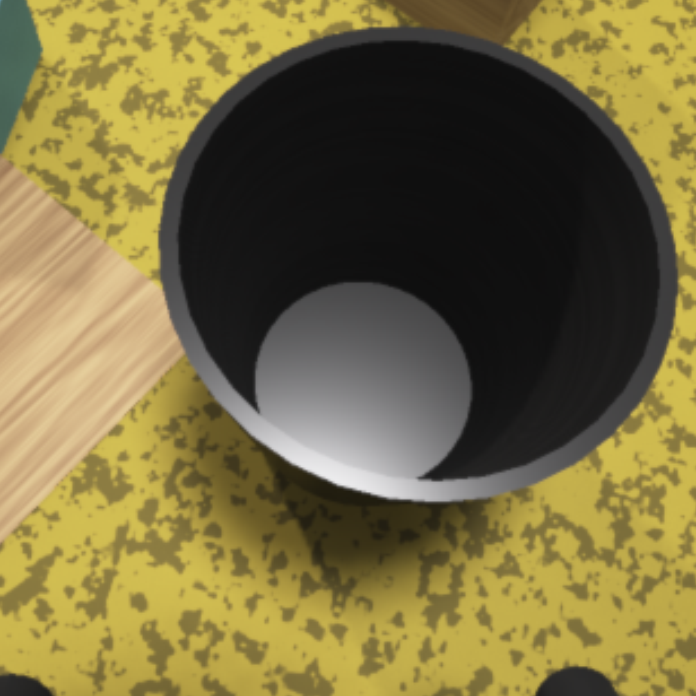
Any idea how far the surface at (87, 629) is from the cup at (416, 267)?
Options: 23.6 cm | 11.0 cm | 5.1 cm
11.0 cm
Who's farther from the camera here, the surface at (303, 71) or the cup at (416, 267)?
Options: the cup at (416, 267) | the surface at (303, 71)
the cup at (416, 267)
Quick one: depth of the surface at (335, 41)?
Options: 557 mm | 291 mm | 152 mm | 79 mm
152 mm
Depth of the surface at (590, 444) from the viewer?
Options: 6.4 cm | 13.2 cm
13.2 cm
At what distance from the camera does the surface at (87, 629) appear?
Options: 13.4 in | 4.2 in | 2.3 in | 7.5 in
7.5 in
